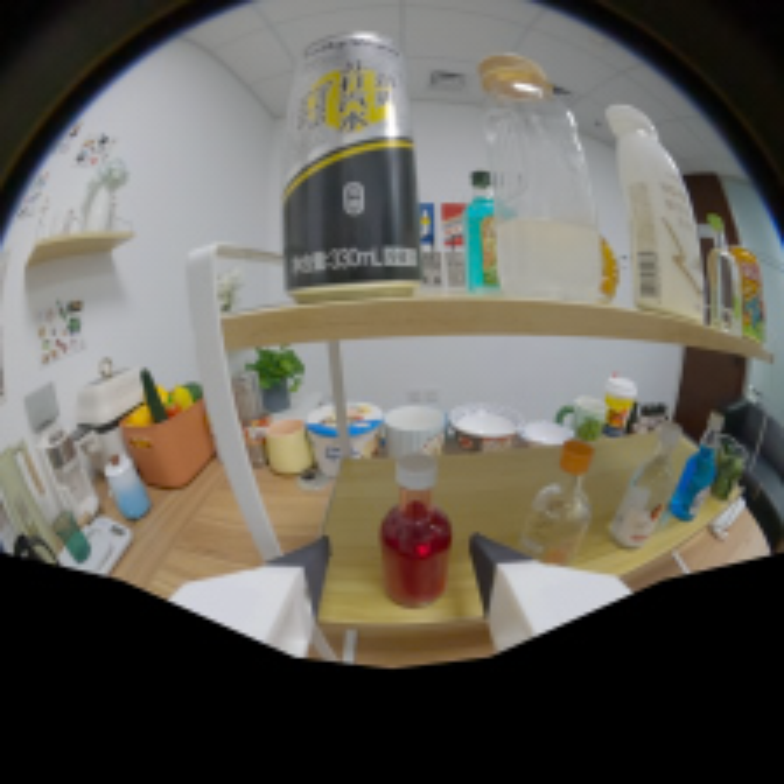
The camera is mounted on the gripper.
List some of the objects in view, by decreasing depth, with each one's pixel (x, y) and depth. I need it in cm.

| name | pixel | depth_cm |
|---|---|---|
| green potted plant | [281, 372] | 126.5 |
| white bowl | [540, 432] | 60.2 |
| yellow cup | [617, 411] | 56.5 |
| yellow cup | [288, 449] | 54.3 |
| orange basket | [169, 453] | 46.2 |
| clear glass bottle | [477, 222] | 19.2 |
| clear bottle with orange cap | [558, 519] | 13.4 |
| red liquid bottle | [414, 537] | 13.2 |

